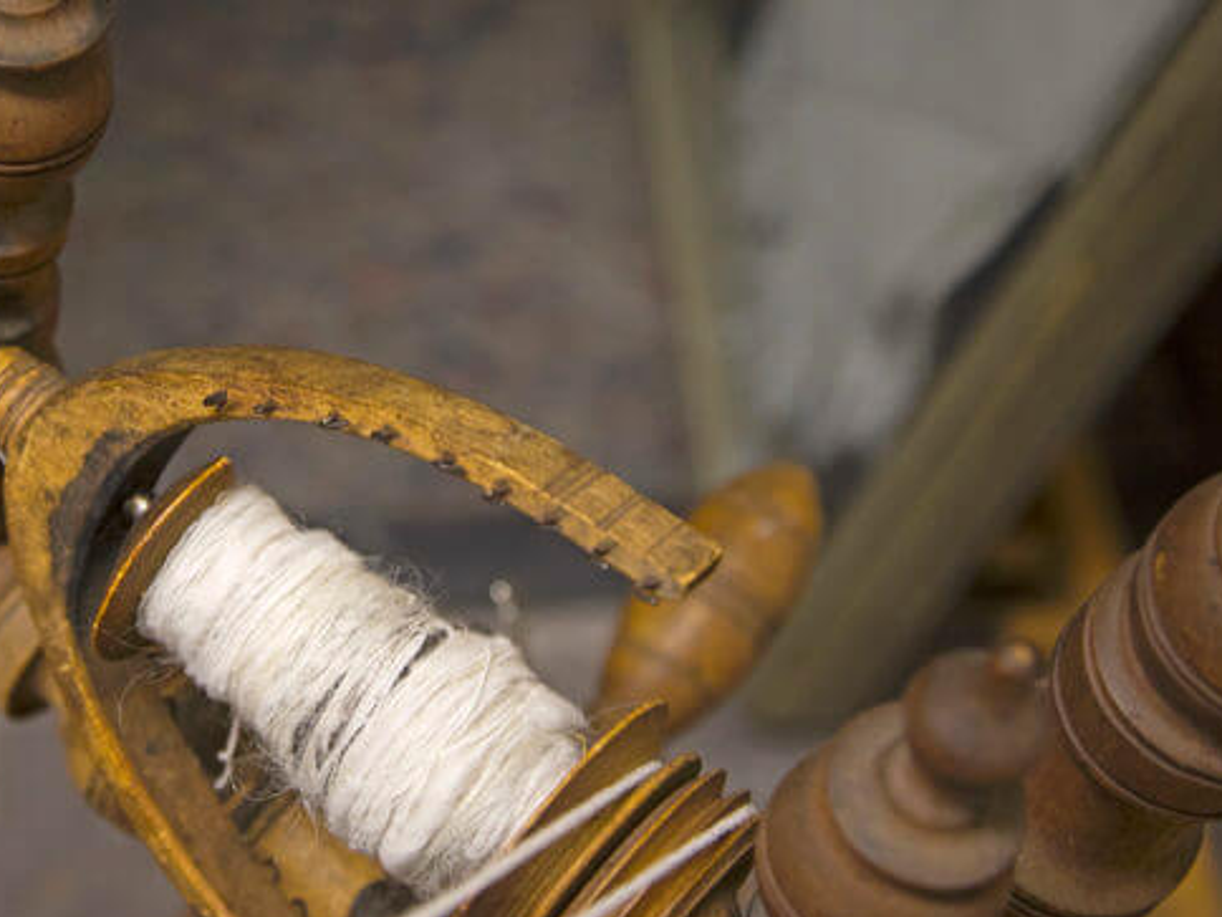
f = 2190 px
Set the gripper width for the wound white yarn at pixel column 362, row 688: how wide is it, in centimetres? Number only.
4.0
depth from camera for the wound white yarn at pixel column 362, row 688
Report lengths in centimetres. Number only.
39.5
